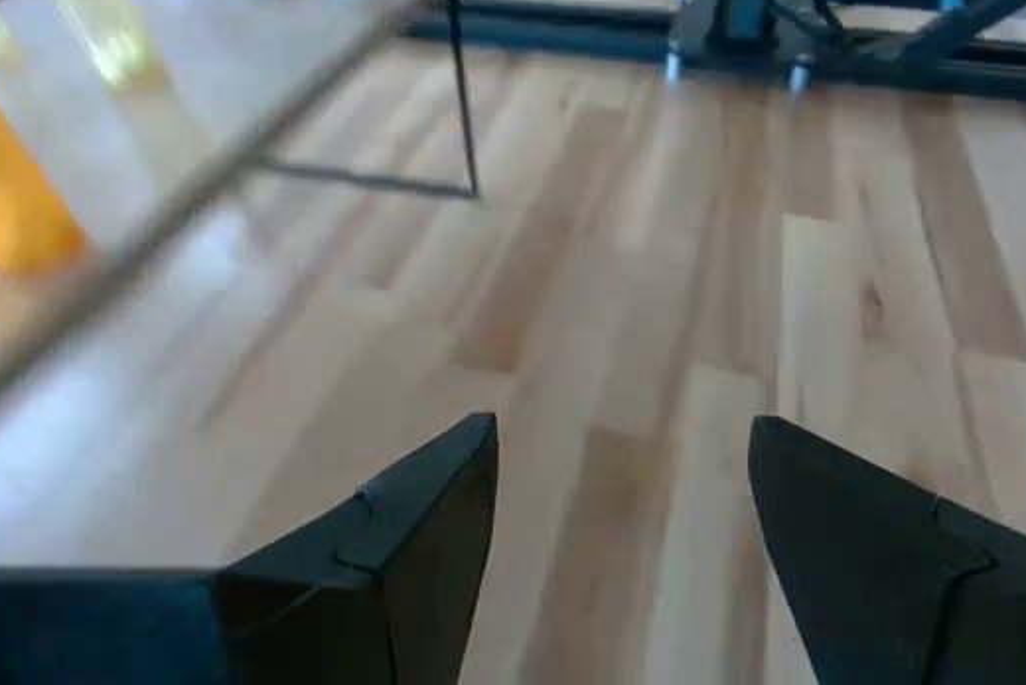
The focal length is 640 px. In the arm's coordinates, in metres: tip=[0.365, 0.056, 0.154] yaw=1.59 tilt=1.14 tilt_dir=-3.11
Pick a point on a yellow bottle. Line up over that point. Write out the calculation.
Yellow bottle: at (6, 210)
Spot straight below the gripper: below the image
Offset right in the image ≈ -0.153 m
Offset up in the image ≈ 0.071 m
Image right, in the arm's axes = (cos(yaw), sin(yaw)) = (cos(1.59), sin(1.59)) = (-0.019, 1.000)
Image up, in the arm's axes = (-sin(yaw), cos(yaw)) = (-1.000, -0.019)
Move = offset right × image right + offset up × image up = -0.153 × (-0.019, 1.000) + 0.071 × (-1.000, -0.019) = (-0.068, -0.154) m
New position = tip + move = (0.365, 0.056) + (-0.068, -0.154) = (0.297, -0.098) m
Distance to move = √((-0.068)² + (-0.154)²) = 0.168 m
Lined up before the move (within 0.02 m)? 0.168 ≥ 0.02, so no
